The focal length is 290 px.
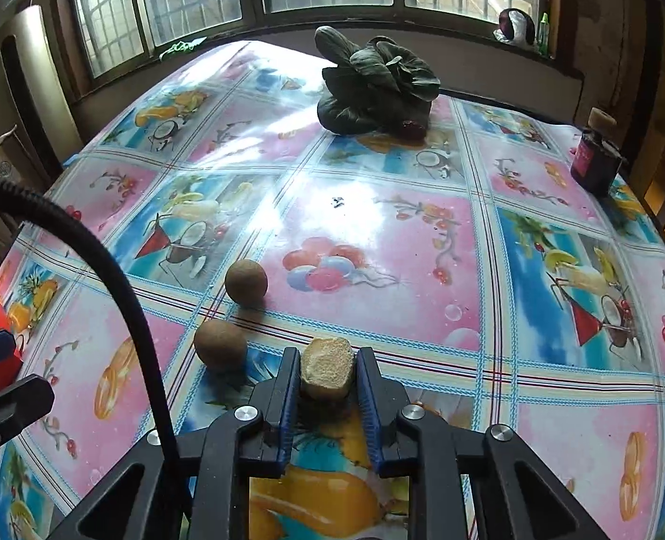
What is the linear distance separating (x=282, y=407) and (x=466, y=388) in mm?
85

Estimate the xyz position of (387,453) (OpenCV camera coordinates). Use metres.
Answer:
(0.015, 0.049, 0.066)

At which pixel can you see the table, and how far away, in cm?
(368,241), 17.6 cm

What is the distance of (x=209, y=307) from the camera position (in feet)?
0.496

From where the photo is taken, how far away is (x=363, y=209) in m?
0.198

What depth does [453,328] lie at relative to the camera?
5.34 inches

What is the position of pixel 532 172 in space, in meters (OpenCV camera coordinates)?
(0.206, -0.102, 0.237)

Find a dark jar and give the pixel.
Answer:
(596, 156)

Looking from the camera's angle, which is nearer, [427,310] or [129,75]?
[427,310]

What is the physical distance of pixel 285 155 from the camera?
0.844 feet

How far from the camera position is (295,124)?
30.5 centimetres

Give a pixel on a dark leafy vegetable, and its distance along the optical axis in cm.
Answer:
(375, 85), 25.8 cm

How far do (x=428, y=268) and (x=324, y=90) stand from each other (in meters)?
0.321

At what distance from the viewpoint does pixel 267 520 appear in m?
0.083

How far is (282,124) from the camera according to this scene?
0.307 metres

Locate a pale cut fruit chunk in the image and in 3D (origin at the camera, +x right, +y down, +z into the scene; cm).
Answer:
(326, 367), at (-0.2, 3.9, 11.3)

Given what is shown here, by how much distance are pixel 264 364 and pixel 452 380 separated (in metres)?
0.088

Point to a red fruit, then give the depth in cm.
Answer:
(412, 129), 26.5 cm

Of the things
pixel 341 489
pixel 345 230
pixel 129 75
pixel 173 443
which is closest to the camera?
pixel 173 443

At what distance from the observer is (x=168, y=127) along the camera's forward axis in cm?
28.1

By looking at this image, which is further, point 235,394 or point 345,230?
point 345,230

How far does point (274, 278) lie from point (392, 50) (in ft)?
1.096
